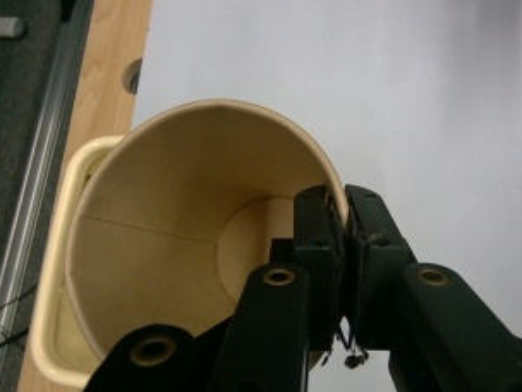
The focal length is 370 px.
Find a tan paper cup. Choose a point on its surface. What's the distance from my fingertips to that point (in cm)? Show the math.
Where the fingertips would meet: pixel (330, 231), depth ~ 11.4 cm
Tan paper cup: pixel (186, 207), depth ~ 16.7 cm
Ahead = object depth - fingertip depth = 16.7 - 11.4 = 5.3 cm
Right of the fingertips ~ -6.0 cm
Down from the fingertips ~ -0.7 cm
Distance = sqrt(ahead**2 + right**2 + down**2) = sqrt(5.3**2 + (-6.0)**2 + (-0.7)**2) = 8.0 cm
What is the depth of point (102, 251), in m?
0.124
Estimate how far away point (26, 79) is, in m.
1.279
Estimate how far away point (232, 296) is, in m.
0.185
